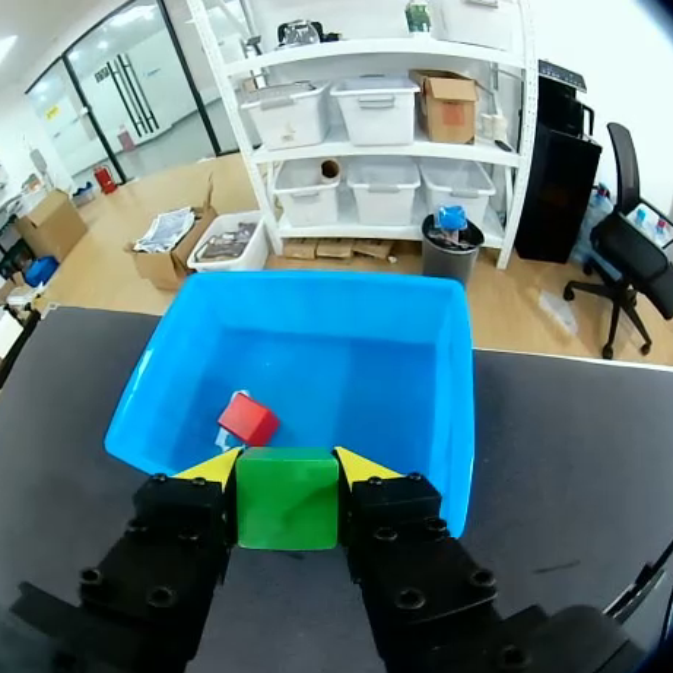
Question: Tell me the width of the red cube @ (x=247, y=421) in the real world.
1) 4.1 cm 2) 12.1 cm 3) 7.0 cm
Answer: 1) 4.1 cm

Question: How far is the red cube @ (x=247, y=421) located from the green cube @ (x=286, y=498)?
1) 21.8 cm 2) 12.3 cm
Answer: 2) 12.3 cm

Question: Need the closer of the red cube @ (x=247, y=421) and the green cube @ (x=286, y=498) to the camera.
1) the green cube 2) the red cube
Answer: 1) the green cube

